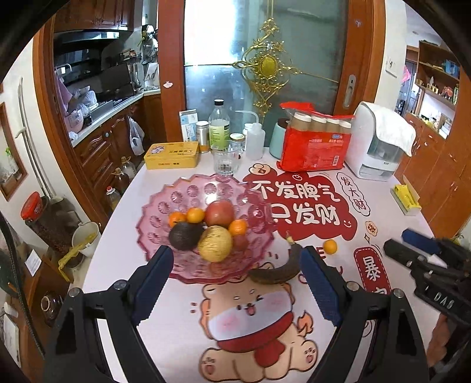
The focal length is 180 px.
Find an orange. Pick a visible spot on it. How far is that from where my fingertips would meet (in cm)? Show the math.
Where the fingertips would meet: at (234, 247), depth ≈ 13.1 cm
Orange: at (195, 214), depth ≈ 35.7 cm
Forward = object depth − fingertip depth = 35.7 − 13.1 = 22.6 cm
Right of the fingertips ≈ -7.8 cm
Down from the fingertips ≈ -0.5 cm
Distance = √(forward² + right² + down²) = √(22.6² + (-7.8)² + (-0.5)²) = 23.9 cm
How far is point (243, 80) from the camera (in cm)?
56.5
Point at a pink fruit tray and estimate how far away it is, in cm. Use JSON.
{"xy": [198, 190], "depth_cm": 44.4}
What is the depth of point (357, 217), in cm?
45.2
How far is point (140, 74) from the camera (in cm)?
162.0
